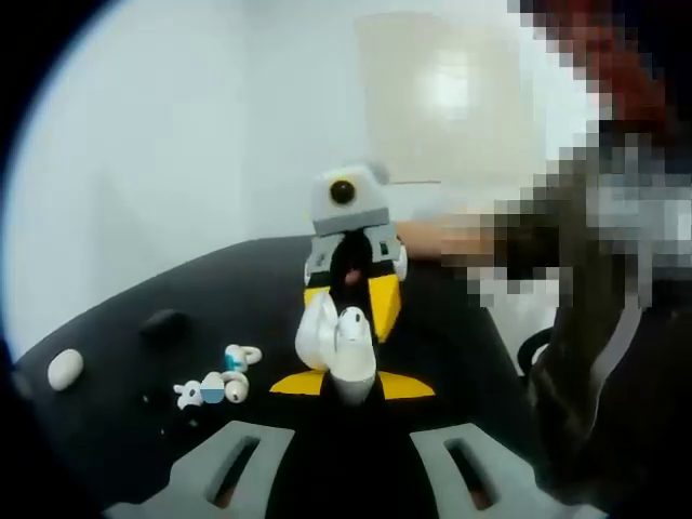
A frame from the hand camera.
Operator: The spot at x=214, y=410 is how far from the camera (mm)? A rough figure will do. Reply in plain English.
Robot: 92 millimeters, roughly.
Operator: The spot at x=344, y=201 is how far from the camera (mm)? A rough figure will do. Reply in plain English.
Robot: 207 millimeters, roughly.
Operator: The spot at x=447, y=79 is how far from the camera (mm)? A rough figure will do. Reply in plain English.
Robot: 477 millimeters, roughly.
